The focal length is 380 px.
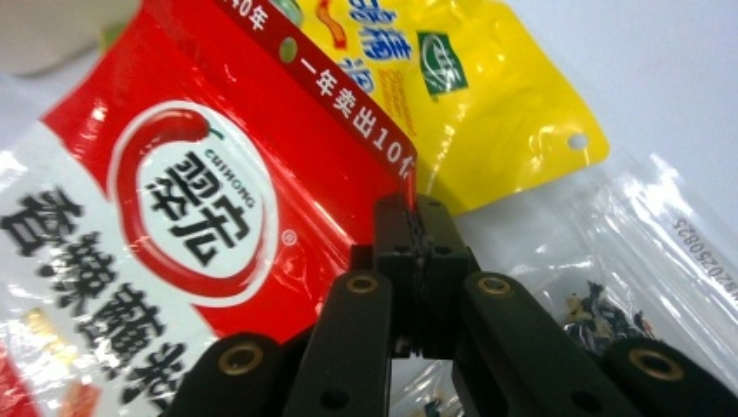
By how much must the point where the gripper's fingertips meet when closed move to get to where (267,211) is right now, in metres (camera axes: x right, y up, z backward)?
(-0.043, 0.008, -0.014)

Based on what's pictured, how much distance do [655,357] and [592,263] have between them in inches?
4.62

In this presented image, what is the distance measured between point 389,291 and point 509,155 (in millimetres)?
102

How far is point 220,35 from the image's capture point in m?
0.126

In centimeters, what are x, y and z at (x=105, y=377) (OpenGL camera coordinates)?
(-9.3, -6.0, -13.2)

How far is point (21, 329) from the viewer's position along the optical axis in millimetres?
136

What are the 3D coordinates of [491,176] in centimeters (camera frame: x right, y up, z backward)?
(4.9, 1.3, -14.8)

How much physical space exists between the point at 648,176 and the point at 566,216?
0.149 feet

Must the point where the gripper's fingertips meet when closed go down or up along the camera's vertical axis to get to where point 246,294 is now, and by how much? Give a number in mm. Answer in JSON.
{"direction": "down", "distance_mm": 21}

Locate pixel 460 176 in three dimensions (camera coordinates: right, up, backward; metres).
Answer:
(0.038, 0.013, -0.154)

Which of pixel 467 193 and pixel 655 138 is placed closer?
pixel 467 193

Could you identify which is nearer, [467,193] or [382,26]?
[467,193]

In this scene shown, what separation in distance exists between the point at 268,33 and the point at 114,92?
3.22 inches

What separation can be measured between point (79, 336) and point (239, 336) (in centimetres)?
11.7

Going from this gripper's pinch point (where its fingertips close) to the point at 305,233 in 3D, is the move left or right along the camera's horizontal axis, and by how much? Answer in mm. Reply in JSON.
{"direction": "left", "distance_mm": 29}

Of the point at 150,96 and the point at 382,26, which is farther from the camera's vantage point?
the point at 382,26

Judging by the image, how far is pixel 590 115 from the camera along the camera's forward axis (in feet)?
0.475

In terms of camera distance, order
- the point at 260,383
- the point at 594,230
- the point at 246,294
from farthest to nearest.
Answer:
the point at 594,230 > the point at 246,294 > the point at 260,383

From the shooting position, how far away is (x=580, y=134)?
5.60 inches

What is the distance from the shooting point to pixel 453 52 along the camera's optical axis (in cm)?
17.9

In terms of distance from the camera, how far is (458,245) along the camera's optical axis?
8.1 centimetres

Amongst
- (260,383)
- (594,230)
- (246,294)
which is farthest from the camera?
(594,230)

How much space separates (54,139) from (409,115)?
0.500 ft

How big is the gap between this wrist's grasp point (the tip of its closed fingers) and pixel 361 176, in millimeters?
21

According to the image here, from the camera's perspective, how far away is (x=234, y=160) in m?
0.132

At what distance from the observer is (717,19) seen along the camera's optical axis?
0.660 ft

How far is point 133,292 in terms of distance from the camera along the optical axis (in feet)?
0.464
